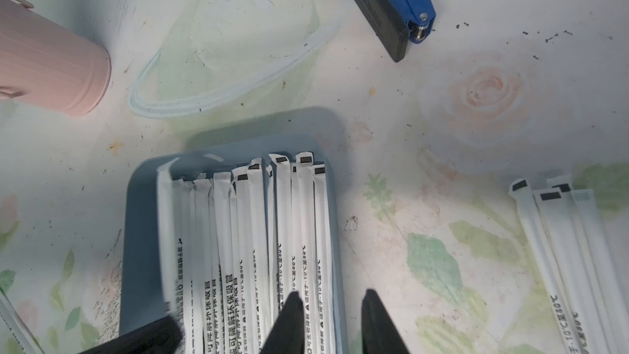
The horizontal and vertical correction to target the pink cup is 11.7 inches to the left and 2.1 inches up.
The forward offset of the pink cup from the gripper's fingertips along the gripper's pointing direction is 7.8 inches.
